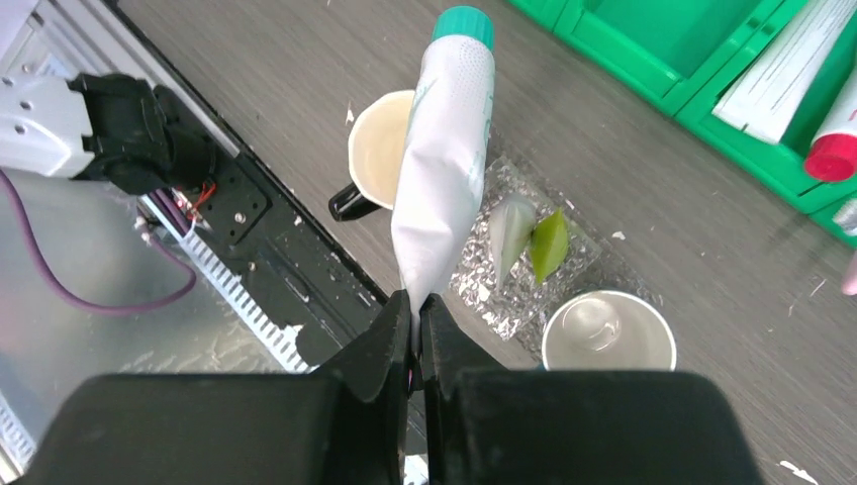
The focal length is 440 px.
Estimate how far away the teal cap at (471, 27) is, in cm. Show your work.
Real size ≈ 2.5 cm
Endpoints: (436, 21), (493, 31)
Size in pixels = √((493 − 436)² + (31 − 21)²) = 58 px
Distance = focal length × real size ÷ size in pixels = 440 × 2.5 ÷ 58 = 19.0 cm
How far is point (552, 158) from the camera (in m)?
0.393
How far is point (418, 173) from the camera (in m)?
0.149
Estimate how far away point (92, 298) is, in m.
0.527
